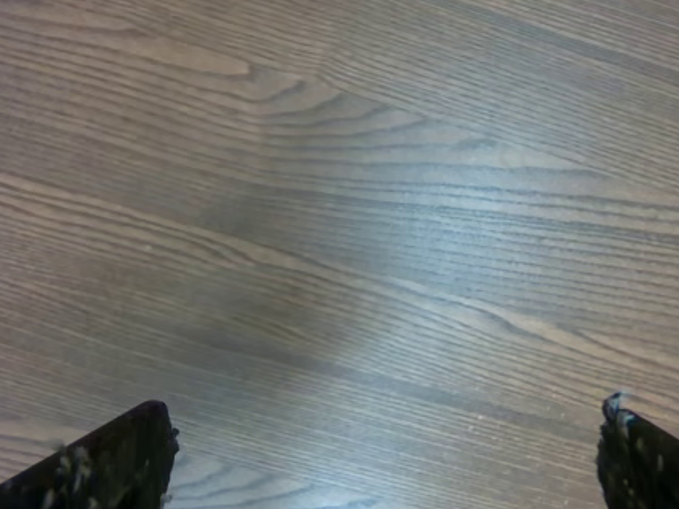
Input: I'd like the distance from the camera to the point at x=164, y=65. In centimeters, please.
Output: around 37 cm
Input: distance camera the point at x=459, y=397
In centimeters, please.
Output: around 38 cm
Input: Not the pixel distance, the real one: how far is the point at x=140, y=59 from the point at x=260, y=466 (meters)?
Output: around 0.30 m
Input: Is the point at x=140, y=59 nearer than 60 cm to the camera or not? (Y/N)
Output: Y
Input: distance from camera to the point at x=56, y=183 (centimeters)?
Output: around 37 cm
